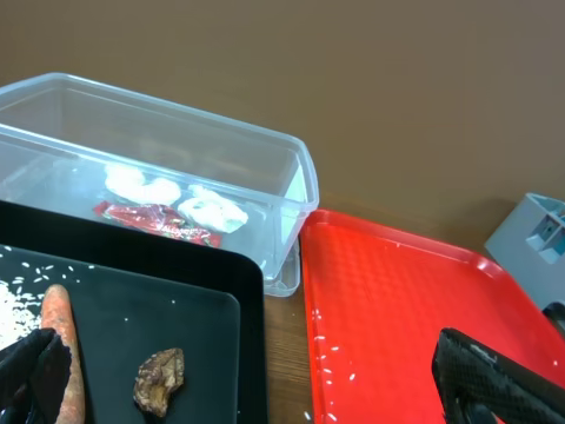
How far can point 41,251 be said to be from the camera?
1.057 feet

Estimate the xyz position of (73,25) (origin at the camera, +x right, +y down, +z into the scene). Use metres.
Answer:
(-0.298, -0.266, 0.518)

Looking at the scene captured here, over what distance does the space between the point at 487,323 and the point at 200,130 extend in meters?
0.407

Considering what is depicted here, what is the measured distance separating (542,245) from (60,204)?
0.591 m

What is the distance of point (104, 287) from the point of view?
12.37 inches

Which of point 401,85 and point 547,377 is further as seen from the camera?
point 401,85

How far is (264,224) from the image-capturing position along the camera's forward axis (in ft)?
1.118

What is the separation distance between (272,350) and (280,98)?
0.380 meters

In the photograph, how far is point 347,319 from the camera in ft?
1.244

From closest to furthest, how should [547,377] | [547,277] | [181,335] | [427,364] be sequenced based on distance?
1. [181,335]
2. [427,364]
3. [547,377]
4. [547,277]

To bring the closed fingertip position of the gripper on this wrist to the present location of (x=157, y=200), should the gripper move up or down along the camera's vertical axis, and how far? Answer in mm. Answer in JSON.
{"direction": "up", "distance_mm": 44}

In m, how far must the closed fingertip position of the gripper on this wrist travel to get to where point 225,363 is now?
0.217

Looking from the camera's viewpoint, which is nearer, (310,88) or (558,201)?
(310,88)

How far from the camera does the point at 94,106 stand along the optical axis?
0.452 meters

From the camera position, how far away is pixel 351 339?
1.174 feet

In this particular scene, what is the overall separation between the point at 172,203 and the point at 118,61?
1.116ft

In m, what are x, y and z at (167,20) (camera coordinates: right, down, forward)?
(-0.160, -0.266, 0.517)

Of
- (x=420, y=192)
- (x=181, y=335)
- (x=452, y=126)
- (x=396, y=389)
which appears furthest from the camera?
(x=420, y=192)

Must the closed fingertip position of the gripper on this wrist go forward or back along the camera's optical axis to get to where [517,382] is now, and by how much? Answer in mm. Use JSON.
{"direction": "back", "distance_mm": 25}

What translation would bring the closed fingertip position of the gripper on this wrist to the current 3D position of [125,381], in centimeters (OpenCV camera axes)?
(-9.9, 8.2, 15.8)

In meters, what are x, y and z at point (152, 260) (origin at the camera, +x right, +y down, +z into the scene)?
(-0.119, 0.044, 0.339)

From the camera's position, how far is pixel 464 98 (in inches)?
22.50

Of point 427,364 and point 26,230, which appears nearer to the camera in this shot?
point 26,230

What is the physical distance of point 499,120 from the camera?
58.8 centimetres

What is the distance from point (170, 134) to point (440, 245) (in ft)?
1.324

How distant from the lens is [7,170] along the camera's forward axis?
309mm

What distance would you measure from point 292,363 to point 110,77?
0.486m
